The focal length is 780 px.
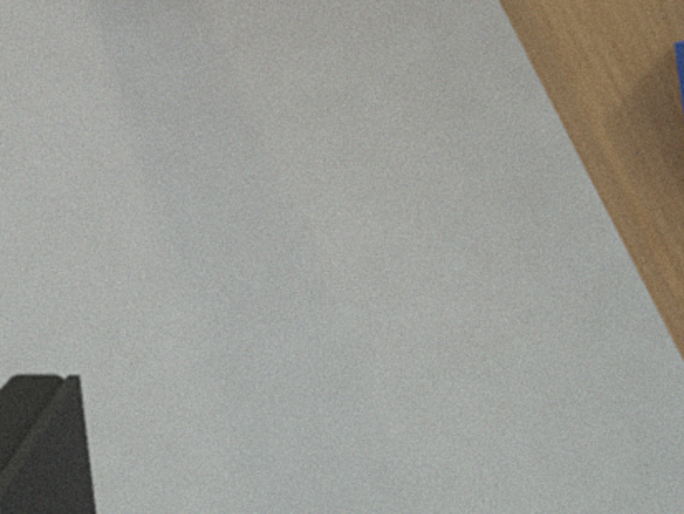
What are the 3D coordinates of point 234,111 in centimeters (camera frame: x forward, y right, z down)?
(83.8, -11.6, -15.6)

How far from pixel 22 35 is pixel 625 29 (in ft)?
2.559

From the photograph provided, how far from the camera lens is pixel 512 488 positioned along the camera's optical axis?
0.956 metres

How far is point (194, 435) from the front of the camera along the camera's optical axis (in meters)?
0.934

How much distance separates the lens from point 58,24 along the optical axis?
2.666 ft

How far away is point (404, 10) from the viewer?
2.669 feet

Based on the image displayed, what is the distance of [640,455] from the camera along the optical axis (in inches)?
37.27

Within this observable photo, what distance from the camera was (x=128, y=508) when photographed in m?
0.959

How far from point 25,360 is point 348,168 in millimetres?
439

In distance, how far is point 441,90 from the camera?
0.834m

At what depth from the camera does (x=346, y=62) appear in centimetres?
82.6

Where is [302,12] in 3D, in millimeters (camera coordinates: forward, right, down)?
(813, -42, -255)

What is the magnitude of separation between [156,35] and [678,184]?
72.7cm

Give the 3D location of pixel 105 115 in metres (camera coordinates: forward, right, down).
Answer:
(0.837, -0.255, -0.153)

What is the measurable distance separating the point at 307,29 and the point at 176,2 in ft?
0.454

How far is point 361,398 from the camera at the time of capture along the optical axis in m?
0.924

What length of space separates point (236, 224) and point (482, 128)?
0.290 m
